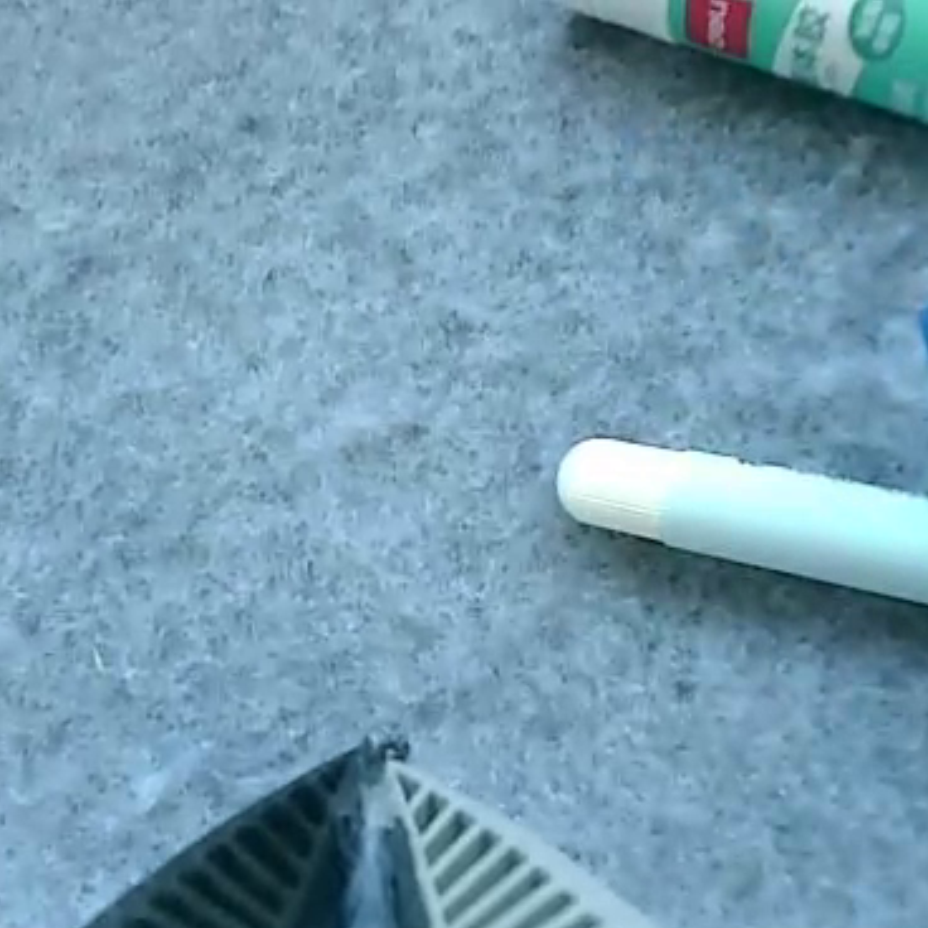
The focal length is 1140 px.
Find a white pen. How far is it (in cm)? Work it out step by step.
Position in the image: (762, 525)
Opposite edges: (790, 572), (811, 474)
Apparent size = sqrt((811 - 790)^2 + (572 - 474)^2) = 100 px
Actual size: about 1.2 cm
Distance = focal length * actual size / apparent size = 1140 * 1.2 / 100 = 13.7 cm
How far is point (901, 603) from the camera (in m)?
0.137
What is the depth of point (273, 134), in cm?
18.3
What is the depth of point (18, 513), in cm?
18.6
